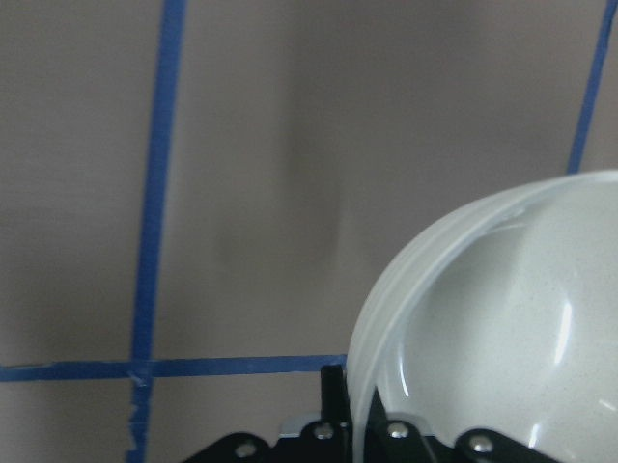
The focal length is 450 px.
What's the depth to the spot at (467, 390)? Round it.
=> 0.19 meters.
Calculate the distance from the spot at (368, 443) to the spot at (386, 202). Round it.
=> 0.16 meters.
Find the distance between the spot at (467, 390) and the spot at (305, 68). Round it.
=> 0.17 meters.
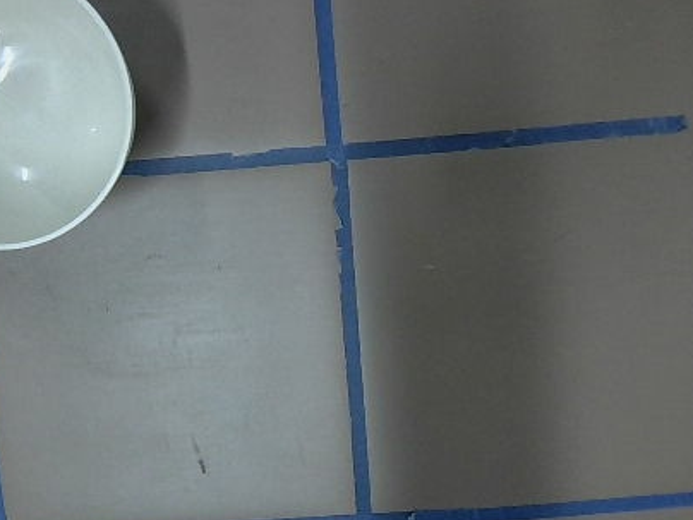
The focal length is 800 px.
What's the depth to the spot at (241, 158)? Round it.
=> 0.49 meters.
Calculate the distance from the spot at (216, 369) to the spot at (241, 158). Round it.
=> 0.14 meters.
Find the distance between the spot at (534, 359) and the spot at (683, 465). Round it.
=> 0.13 meters.
